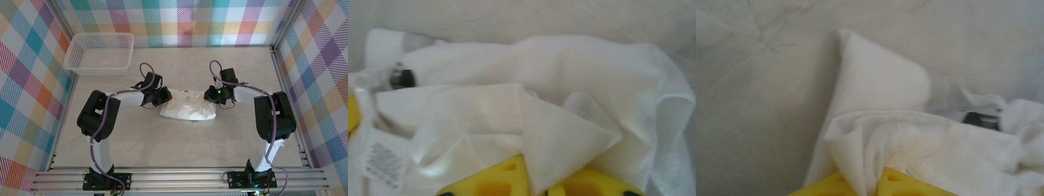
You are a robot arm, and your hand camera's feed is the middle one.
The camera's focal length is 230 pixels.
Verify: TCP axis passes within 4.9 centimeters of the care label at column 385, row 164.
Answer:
No
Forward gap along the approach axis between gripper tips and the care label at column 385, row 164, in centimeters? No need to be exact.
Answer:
3 centimeters
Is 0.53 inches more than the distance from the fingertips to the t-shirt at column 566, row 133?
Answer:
No
